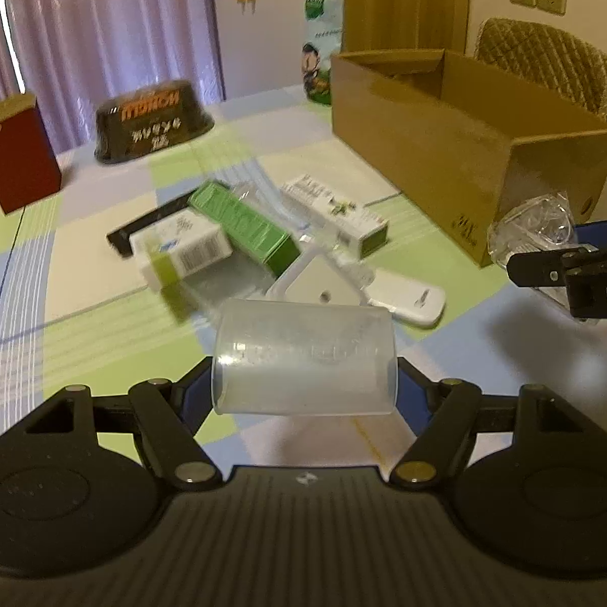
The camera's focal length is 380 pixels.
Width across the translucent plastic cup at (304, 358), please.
46 mm

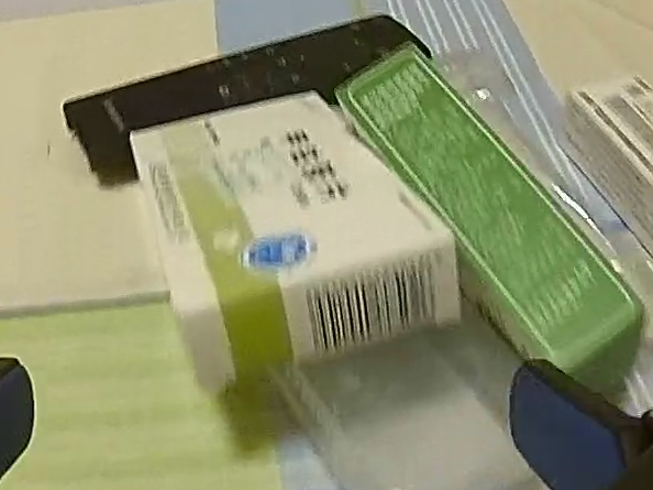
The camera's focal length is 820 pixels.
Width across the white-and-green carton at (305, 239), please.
70 mm

